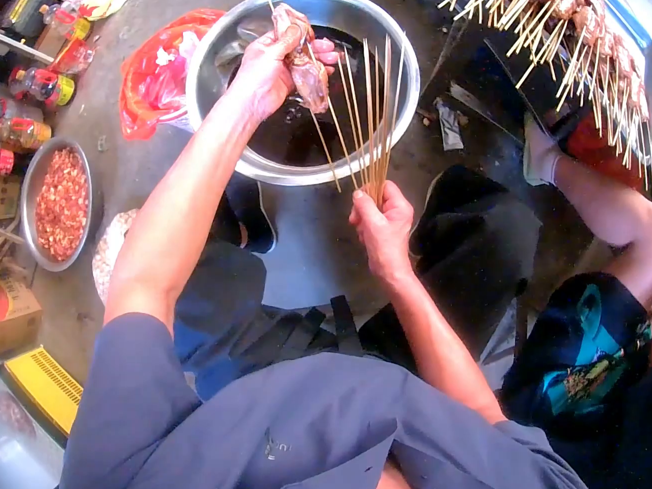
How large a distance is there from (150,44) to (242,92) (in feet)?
1.669

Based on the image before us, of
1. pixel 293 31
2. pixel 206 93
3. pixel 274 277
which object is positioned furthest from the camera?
pixel 274 277

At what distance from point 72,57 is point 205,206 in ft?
3.402

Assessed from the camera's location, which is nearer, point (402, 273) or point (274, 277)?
point (402, 273)

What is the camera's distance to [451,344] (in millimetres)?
342

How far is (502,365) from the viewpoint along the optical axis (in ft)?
2.648

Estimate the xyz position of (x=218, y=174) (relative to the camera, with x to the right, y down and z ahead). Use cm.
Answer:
(-11.2, -7.3, 30.2)

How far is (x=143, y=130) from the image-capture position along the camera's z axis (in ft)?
1.802

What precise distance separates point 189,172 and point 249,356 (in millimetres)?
241

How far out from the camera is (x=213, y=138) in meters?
0.284

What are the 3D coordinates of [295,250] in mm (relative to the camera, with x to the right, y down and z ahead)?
(-79, 17, 800)

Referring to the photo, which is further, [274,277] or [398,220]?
[274,277]

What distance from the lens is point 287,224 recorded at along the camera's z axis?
802 mm

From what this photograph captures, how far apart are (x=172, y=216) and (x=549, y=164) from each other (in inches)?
28.58

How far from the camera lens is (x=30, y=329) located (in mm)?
777

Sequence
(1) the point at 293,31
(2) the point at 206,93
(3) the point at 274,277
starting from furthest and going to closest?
(3) the point at 274,277 → (2) the point at 206,93 → (1) the point at 293,31

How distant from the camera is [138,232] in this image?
0.818 feet

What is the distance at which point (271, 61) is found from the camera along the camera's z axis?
28.9 cm

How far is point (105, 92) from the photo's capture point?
78.9 cm

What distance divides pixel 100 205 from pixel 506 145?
1.232 m

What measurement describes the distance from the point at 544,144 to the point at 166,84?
86.6cm

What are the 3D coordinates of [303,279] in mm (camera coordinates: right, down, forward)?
(-57, 91, 798)
